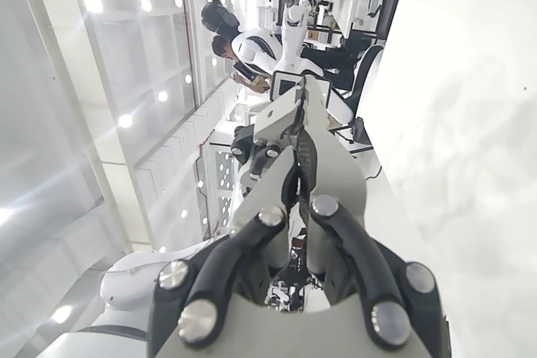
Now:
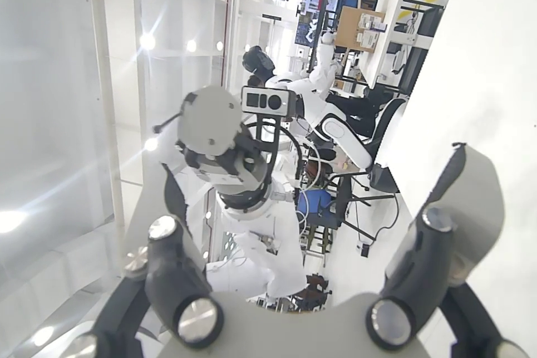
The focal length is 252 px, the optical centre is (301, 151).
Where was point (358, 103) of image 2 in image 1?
[335, 55]
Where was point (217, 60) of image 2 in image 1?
[179, 19]
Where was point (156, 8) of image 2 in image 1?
out of view
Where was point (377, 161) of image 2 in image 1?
[358, 115]
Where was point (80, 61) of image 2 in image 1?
[19, 36]
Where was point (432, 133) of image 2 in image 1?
[402, 93]
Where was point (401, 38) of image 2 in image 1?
out of view
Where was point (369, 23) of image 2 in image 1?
out of view
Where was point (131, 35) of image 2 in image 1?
out of view
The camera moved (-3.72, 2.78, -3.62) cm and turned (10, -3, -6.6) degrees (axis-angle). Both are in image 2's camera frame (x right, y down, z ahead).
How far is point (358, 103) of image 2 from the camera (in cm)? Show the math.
Same point in image 1: (335, 55)
Lens distortion: small
With the camera's turn undone = (335, 55) rotated by (-10, 3, 6.6) degrees = (355, 107)
Parallax in y = 107 - 103 = 4 px, too small to triangulate
Estimated depth ~ 272.5 cm
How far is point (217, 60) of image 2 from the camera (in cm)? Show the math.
Same point in image 1: (179, 19)
Lens distortion: small
With the camera's turn undone = (179, 19) rotated by (-10, 3, 6.6) degrees = (215, 62)
Parallax in x = 215 - 217 = -2 px, too small to triangulate
Estimated depth ~ 559.2 cm
